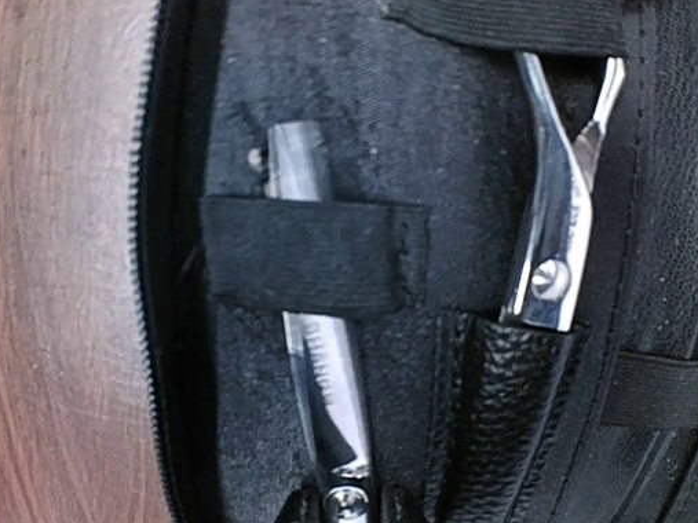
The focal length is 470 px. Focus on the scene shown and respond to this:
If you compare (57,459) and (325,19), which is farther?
(57,459)

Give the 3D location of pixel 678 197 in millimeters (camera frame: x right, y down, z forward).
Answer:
(64, -12, 74)

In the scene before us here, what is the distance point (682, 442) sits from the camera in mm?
86

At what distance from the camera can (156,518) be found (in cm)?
10.4

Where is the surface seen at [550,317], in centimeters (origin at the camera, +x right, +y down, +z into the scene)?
(3.5, 1.0, 7.6)

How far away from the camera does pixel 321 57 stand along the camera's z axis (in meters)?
0.07

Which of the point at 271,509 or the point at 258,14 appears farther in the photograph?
the point at 271,509

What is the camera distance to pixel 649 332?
8.1 cm

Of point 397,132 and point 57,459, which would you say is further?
point 57,459

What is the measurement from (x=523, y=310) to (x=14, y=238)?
0.353ft

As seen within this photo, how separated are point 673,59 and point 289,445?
0.11m

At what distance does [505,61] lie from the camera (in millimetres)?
70

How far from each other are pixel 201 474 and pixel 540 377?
7.6 centimetres

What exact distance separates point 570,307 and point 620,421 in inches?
1.39

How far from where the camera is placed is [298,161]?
7.5cm

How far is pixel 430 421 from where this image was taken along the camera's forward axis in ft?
0.29

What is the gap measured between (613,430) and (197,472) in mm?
93

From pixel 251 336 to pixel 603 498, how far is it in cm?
9.1

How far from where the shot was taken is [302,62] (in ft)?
0.24

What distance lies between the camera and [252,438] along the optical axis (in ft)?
0.30

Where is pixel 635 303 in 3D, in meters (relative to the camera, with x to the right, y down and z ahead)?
(0.056, 0.008, 0.080)
